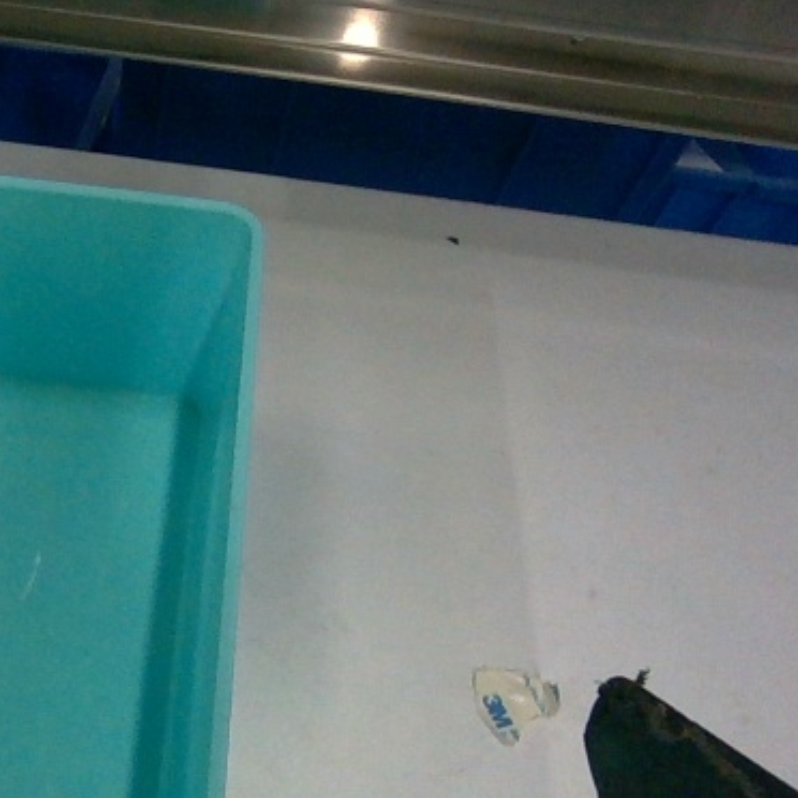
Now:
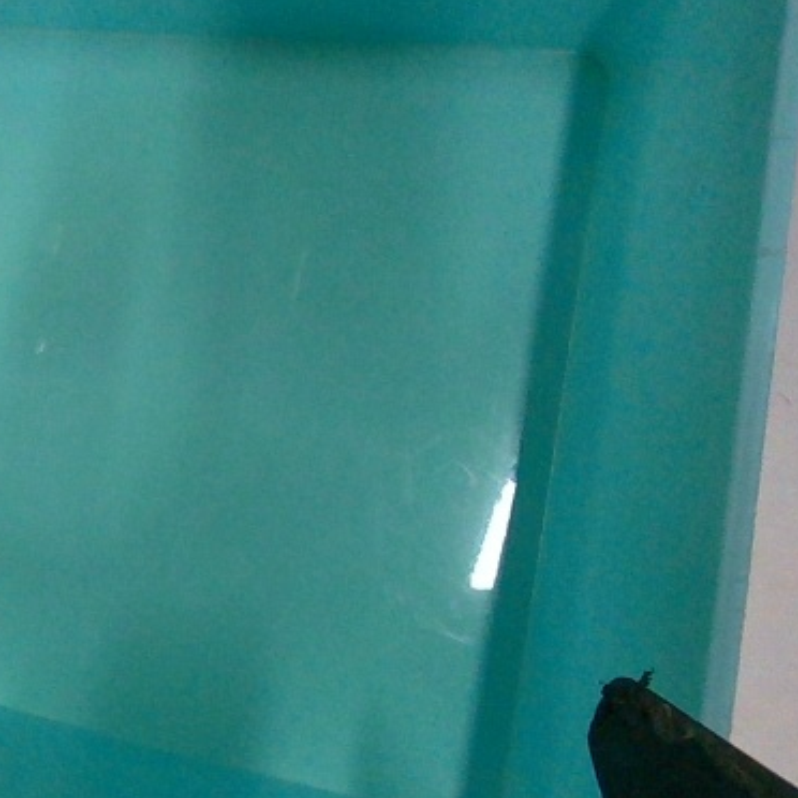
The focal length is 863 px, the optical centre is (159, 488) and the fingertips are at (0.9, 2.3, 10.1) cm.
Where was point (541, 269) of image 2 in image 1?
[162, 539]
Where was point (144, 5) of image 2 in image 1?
out of view
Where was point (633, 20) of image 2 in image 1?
[207, 381]
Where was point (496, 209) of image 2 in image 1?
[134, 498]
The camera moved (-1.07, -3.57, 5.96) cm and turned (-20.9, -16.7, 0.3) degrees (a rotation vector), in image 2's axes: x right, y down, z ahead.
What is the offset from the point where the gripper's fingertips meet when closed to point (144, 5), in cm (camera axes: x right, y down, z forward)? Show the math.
In image 1: out of view, so can't triangulate
Estimated depth ≈ 27.5 cm
Right of the camera ≈ -0.5 cm
Down from the camera ≈ -15.6 cm
From the fingertips = (right, down, depth) - fingertips = (-0.5, -15.6, 27.5) - (0.9, 2.3, 10.1) = (-1.4, -17.9, 17.4) cm
Between the fingers? no
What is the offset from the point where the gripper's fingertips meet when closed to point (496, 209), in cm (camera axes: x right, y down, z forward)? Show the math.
In image 1: (134, 498)
Lens distortion: small
Corrected for the turn = (134, 498) rotated by (20.9, 16.7, -0.3) degrees = (400, 161)
Shift in x = 400 - 496 = -96 px
Pixels from centre = 400 - 159 = 241 px
Depth = (focal length × move right - pixels from centre × move ahead) / shift = (863 × (-1.07) - 241 × 5.96) / (-96) = (-923.41 - 1436.36) / (-96) = -2359.77 / (-96) = 24.6 cm
Right of the camera = (x - centre x) × depth / focal length = (496 - 159) × 24.6 / 863 = 9.6 cm
Down from the camera = (y - centre y) × depth / focal length = (209 - 488) × 24.6 / 863 = -8.0 cm
From the fingertips = (right, down, depth) - fingertips = (9.6, -8.0, 24.6) - (0.9, 2.3, 10.1) = (8.7, -10.3, 14.5) cm
Between the fingers? no
